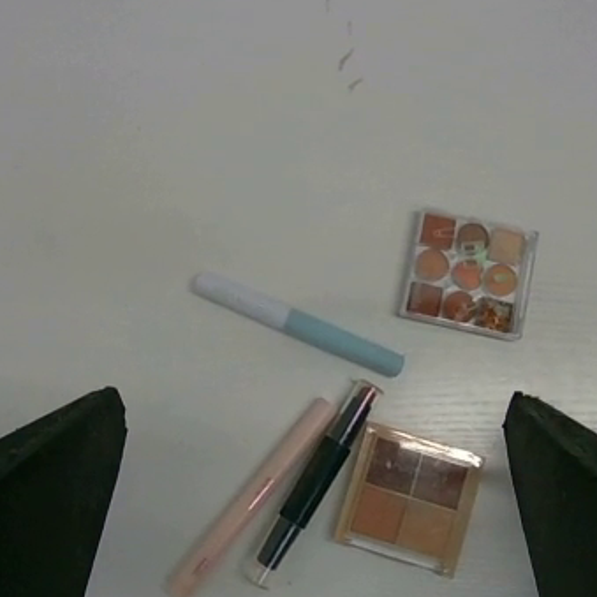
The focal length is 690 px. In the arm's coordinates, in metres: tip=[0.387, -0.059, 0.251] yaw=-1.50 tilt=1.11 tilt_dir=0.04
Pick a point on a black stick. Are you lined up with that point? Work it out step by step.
Black stick: pixel (309, 485)
Going straight down, the gripper lands at: (304, 453)
Offset right in the image ≈ 0.003 m
Offset up in the image ≈ -0.017 m
Image right, in the arm's axes = (cos(yaw), sin(yaw)) = (cos(-1.50), sin(-1.50)) = (0.071, -0.997)
Image up, in the arm's axes = (-sin(yaw), cos(yaw)) = (0.997, 0.071)
Move = offset right × image right + offset up × image up = 0.003 × (0.071, -0.997) + (-0.017) × (0.997, 0.071) = (-0.017, -0.004) m
New position = tip + move = (0.387, -0.059) + (-0.017, -0.004) = (0.370, -0.063) m
Distance to move = √((-0.017)² + (-0.004)²) = 0.017 m
Lined up (within 0.02 m)? 0.017 < 0.02, so yes
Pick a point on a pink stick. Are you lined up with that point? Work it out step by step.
Pink stick: pixel (250, 499)
Going straight down, the gripper lands at: (304, 453)
Offset right in the image ≈ -0.029 m
Offset up in the image ≈ -0.024 m
Image right, in the arm's axes = (cos(yaw), sin(yaw)) = (cos(-1.50), sin(-1.50)) = (0.071, -0.997)
Image up, in the arm's axes = (-sin(yaw), cos(yaw)) = (0.997, 0.071)
Move = offset right × image right + offset up × image up = -0.029 × (0.071, -0.997) + (-0.024) × (0.997, 0.071) = (-0.026, 0.027) m
New position = tip + move = (0.387, -0.059) + (-0.026, 0.027) = (0.361, -0.032) m
Distance to move = √((-0.026)² + 0.027²) = 0.037 m
Lined up (within 0.02 m)? 0.037 ≥ 0.02, so no
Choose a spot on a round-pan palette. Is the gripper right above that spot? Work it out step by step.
Round-pan palette: pixel (469, 275)
Going straight down, the gripper lands at: (304, 453)
Offset right in the image ≈ 0.094 m
Offset up in the image ≈ 0.100 m
Image right, in the arm's axes = (cos(yaw), sin(yaw)) = (cos(-1.50), sin(-1.50)) = (0.071, -0.997)
Image up, in the arm's axes = (-sin(yaw), cos(yaw)) = (0.997, 0.071)
Move = offset right × image right + offset up × image up = 0.094 × (0.071, -0.997) + 0.100 × (0.997, 0.071) = (0.106, -0.087) m
New position = tip + move = (0.387, -0.059) + (0.106, -0.087) = (0.493, -0.146) m
Distance to move = √(0.106² + (-0.087)²) = 0.137 m
Lined up (within 0.02 m)? 0.137 ≥ 0.02, so no
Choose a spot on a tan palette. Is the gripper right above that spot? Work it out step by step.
Tan palette: pixel (411, 499)
Going straight down, the gripper lands at: (304, 453)
Offset right in the image ≈ 0.058 m
Offset up in the image ≈ -0.025 m
Image right, in the arm's axes = (cos(yaw), sin(yaw)) = (cos(-1.50), sin(-1.50)) = (0.071, -0.997)
Image up, in the arm's axes = (-sin(yaw), cos(yaw)) = (0.997, 0.071)
Move = offset right × image right + offset up × image up = 0.058 × (0.071, -0.997) + (-0.025) × (0.997, 0.071) = (-0.021, -0.060) m
New position = tip + move = (0.387, -0.059) + (-0.021, -0.060) = (0.366, -0.119) m
Distance to move = √((-0.021)² + (-0.060)²) = 0.064 m
Lined up (within 0.02 m)? 0.064 ≥ 0.02, so no
